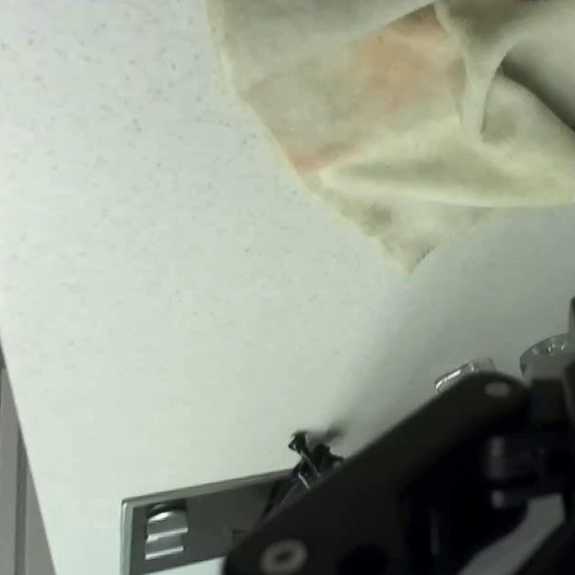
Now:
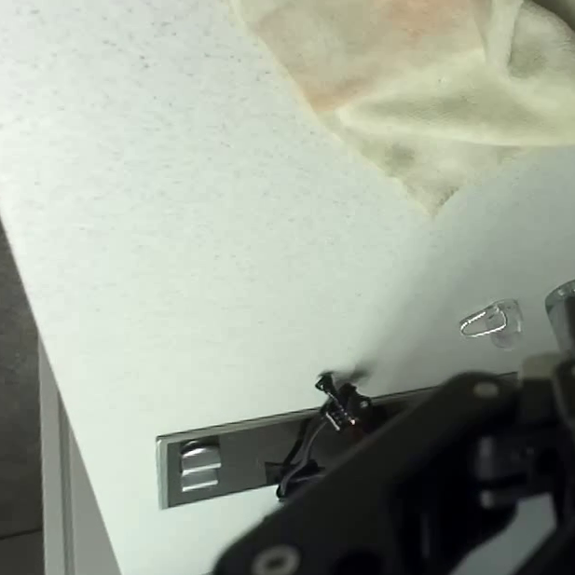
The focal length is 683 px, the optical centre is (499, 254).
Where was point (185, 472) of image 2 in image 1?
[150, 539]
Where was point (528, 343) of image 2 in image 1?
hidden
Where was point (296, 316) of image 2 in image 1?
[272, 374]
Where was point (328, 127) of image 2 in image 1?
[310, 187]
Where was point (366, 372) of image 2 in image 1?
[340, 432]
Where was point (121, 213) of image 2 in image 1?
[104, 269]
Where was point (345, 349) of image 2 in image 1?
[319, 409]
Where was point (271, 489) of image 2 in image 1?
hidden
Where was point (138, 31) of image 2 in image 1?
[133, 97]
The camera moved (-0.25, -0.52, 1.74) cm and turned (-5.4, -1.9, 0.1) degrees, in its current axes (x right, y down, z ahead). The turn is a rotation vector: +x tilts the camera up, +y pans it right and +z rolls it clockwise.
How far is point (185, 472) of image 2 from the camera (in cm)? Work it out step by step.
Same point in image 1: (150, 539)
Lens distortion: small
With the camera's turn undone = (150, 539) rotated by (5.4, 1.9, -0.1) degrees = (190, 463)
Parallax in y = 463 - 472 = -9 px, too small to triangulate
Estimated depth ≈ 82.8 cm
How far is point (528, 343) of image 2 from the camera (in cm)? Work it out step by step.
Same point in image 1: hidden, so can't triangulate
Estimated depth ≈ 87.2 cm
